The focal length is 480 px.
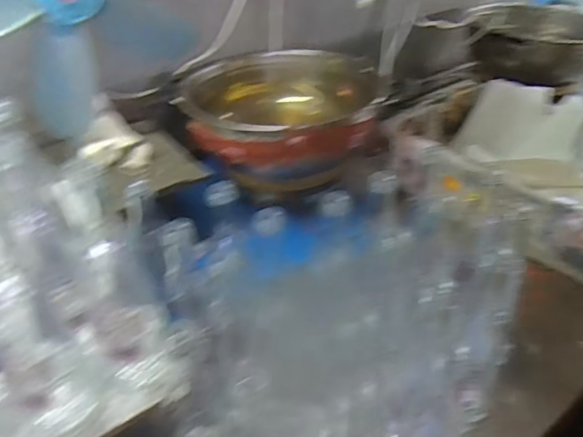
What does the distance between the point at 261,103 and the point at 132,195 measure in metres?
0.389

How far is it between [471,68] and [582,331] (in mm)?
834

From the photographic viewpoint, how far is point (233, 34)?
2.826 ft

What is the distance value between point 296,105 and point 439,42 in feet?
1.942

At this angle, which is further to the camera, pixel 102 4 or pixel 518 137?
pixel 518 137

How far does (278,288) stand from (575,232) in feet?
1.311

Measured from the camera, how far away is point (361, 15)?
96.3 cm

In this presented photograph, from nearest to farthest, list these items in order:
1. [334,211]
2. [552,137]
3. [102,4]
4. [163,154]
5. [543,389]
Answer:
[334,211]
[543,389]
[102,4]
[163,154]
[552,137]

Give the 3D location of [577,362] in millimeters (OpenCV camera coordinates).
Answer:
(338, 170, 572)

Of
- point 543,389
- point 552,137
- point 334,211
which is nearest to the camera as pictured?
point 334,211

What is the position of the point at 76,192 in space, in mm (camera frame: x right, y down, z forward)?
(-236, -29, 519)

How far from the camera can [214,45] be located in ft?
2.793

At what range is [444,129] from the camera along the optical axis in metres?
0.901

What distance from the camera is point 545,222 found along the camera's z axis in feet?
2.183

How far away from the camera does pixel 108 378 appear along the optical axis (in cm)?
41.6

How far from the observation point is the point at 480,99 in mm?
926

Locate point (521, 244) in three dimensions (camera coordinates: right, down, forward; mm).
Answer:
(328, 37, 684)

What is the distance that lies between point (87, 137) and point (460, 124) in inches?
27.28

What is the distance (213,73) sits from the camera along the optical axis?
2.768ft

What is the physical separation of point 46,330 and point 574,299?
2.135 feet

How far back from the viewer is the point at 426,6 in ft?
3.829

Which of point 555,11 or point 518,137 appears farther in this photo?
point 555,11
